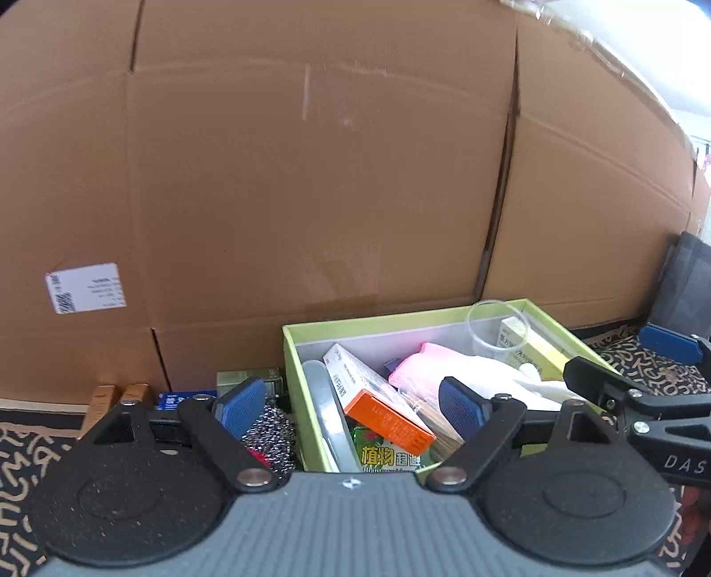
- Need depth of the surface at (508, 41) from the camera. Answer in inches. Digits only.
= 8.7
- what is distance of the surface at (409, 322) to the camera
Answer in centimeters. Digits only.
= 31.1
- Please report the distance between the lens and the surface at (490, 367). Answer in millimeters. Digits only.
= 254
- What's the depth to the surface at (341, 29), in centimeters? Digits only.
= 18.8
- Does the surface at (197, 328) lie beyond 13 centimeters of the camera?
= yes
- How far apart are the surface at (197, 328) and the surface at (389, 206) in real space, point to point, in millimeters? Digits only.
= 198
